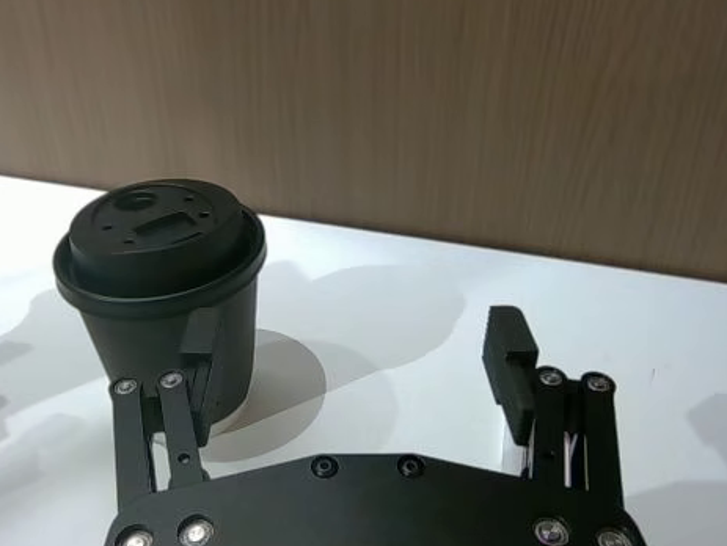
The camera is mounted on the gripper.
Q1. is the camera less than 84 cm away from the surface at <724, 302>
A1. yes

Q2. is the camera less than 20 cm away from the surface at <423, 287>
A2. no

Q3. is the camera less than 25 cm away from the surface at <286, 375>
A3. no

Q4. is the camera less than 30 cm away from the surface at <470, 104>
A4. no

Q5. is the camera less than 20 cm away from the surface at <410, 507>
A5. yes

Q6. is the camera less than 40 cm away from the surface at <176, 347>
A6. yes

